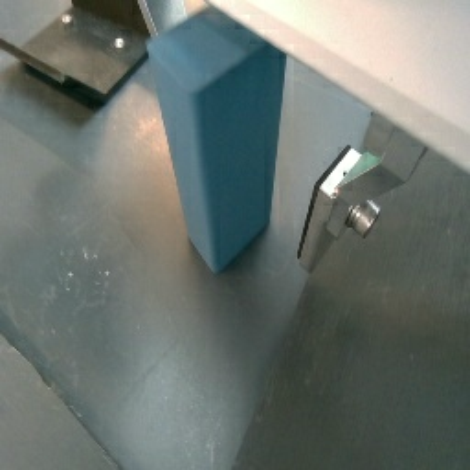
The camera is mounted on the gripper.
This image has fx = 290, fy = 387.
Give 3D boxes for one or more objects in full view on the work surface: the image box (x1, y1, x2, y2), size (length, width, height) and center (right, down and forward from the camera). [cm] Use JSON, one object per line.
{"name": "blue rectangular block", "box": [149, 9, 285, 272], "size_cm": [4.8, 2.9, 10.1], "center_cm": [-0.5, -2.7, 14.8]}

